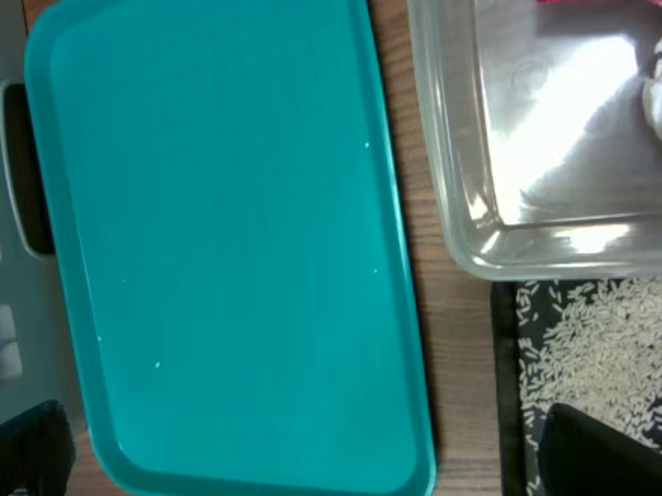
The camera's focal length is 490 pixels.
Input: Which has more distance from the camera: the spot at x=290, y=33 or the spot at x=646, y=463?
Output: Looks like the spot at x=290, y=33.
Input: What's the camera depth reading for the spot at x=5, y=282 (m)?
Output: It's about 0.380 m away.
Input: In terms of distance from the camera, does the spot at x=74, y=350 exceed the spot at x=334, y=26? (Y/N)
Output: Y
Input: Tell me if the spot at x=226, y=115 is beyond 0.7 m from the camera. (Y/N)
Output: N
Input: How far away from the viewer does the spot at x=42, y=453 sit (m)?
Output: 0.083 m or so.
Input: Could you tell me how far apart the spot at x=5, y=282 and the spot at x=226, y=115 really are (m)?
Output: That's roughly 0.229 m.
